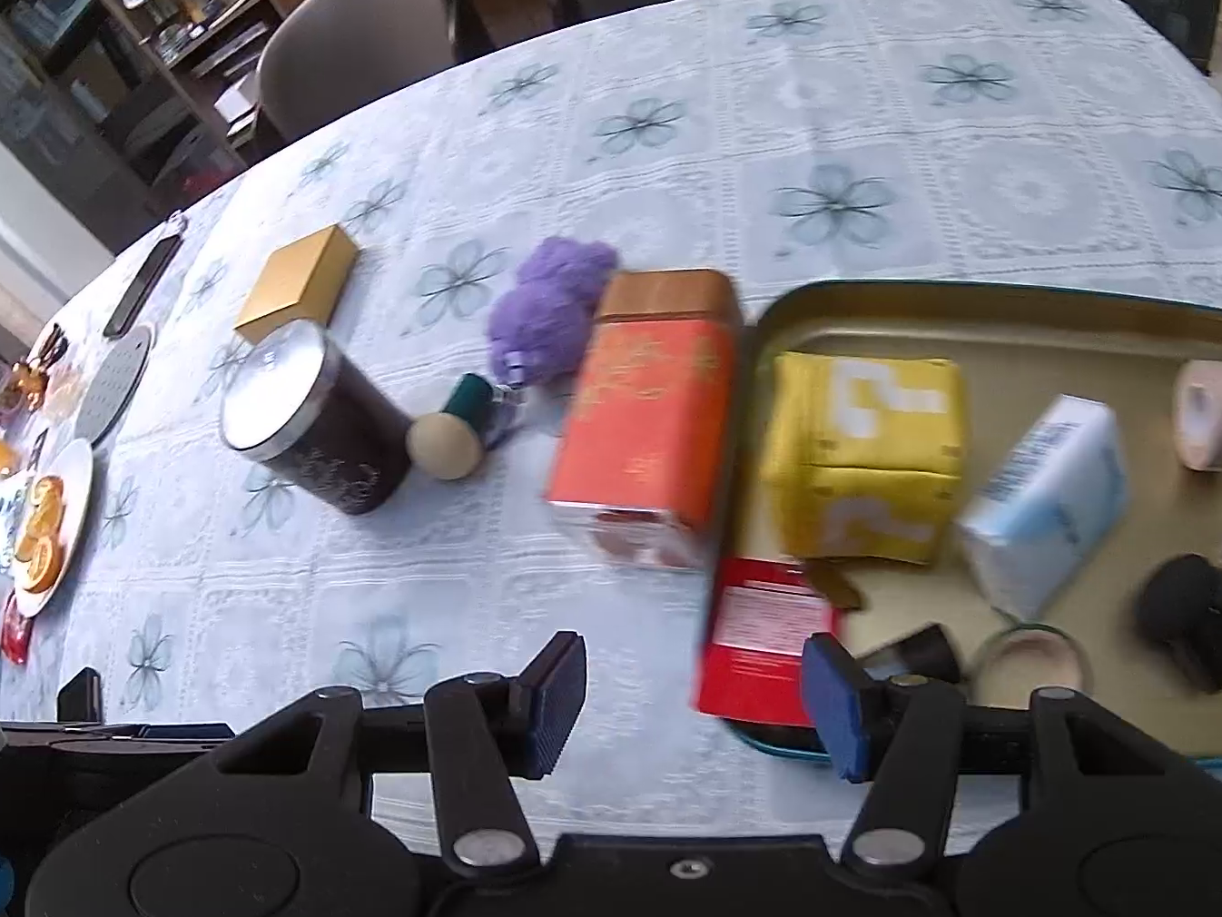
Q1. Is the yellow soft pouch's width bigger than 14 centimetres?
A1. no

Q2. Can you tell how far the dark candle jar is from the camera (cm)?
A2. Estimated at 28.6 centimetres.

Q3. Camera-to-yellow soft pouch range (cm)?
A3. The camera is 22.5 centimetres from the yellow soft pouch.

